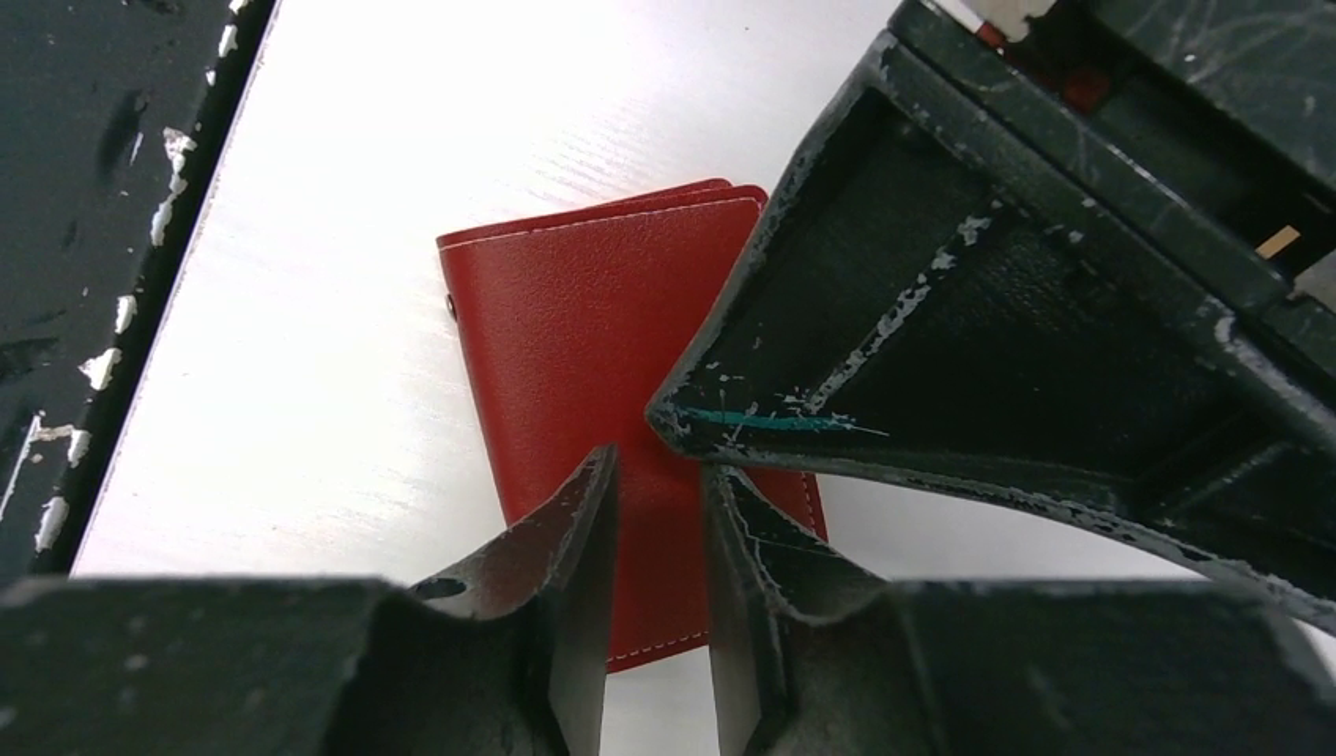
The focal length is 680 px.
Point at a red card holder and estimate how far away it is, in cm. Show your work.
Position in the image: (586, 287)
Endpoints: (598, 206), (689, 647)
Size in the image = sqrt((689 - 598)^2 + (647 - 206)^2) = 450 px
True size: about 10.2 cm
Distance from the camera = focal length * true size / size in the image = 680 * 10.2 / 450 = 15.4 cm
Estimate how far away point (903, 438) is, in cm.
10.6
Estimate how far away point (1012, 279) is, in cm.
8.7
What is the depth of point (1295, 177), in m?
0.062
